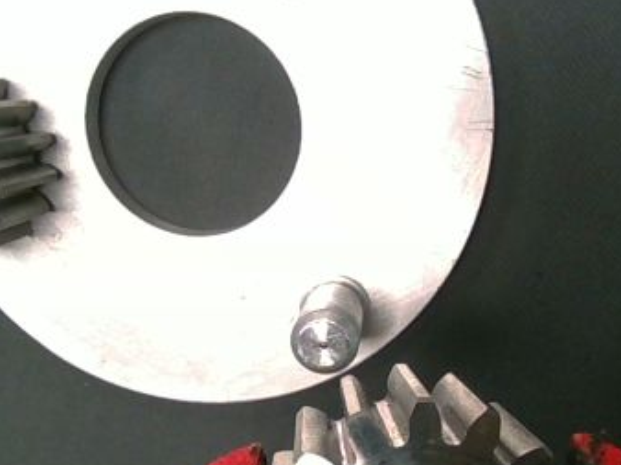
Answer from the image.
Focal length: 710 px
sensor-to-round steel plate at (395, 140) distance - 16 cm.
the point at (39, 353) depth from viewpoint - 19 cm.
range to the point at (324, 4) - 16 cm.
